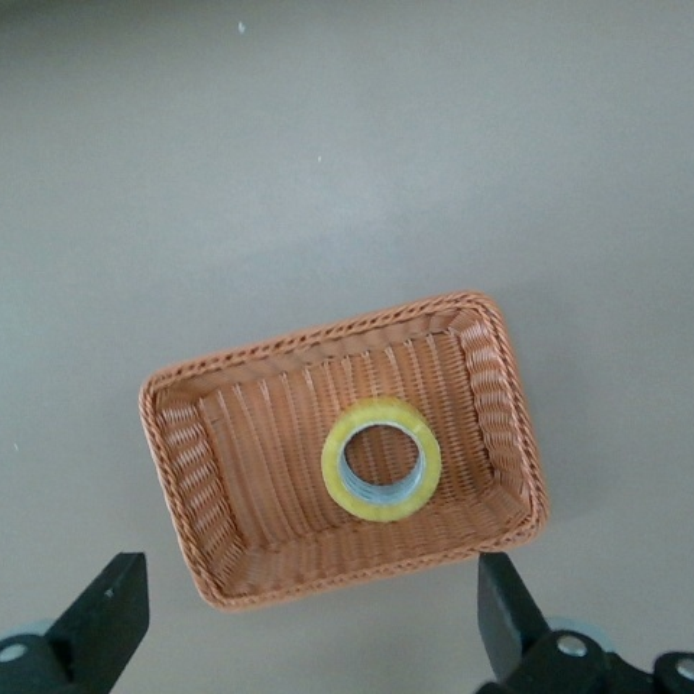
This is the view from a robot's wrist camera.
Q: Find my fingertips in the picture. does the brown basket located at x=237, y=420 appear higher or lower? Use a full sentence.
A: In the picture, the brown basket located at x=237, y=420 appears higher than the fingertips.
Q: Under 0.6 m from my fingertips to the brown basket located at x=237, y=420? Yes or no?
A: yes
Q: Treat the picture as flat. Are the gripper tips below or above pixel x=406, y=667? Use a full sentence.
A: The gripper tips appear above pixel x=406, y=667 in the picture.
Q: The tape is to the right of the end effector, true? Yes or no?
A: yes
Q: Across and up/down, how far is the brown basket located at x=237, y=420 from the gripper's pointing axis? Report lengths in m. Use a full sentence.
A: In the tool frame, pointing the fingers straight at the brown basket located at x=237, y=420 calls for a shift of 0.106 m to the left and 0.042 m down.
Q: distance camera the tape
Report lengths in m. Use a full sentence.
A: Measured from the camera, the tape is 0.533 m away.
